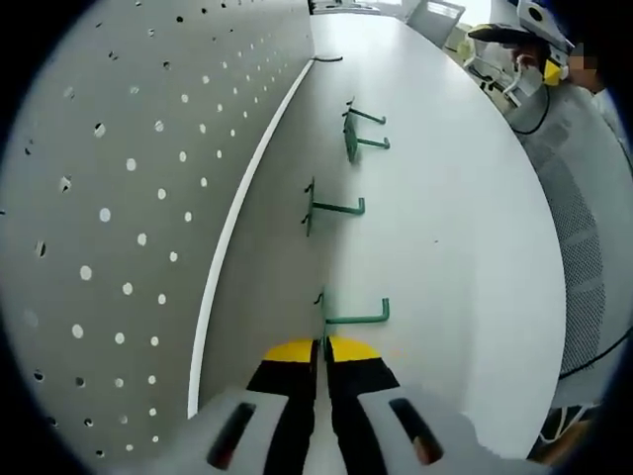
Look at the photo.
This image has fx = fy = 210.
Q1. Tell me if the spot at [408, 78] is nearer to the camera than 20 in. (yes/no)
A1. Yes.

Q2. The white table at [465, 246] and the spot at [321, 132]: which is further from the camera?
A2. The spot at [321, 132].

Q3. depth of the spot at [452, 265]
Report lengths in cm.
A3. Approx. 13.1 cm.

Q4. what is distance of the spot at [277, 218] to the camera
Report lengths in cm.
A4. Approx. 15.9 cm.

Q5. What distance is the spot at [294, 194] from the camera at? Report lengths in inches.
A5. Approx. 6.6 in.

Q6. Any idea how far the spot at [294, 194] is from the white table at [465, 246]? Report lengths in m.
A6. Approx. 0.144 m.

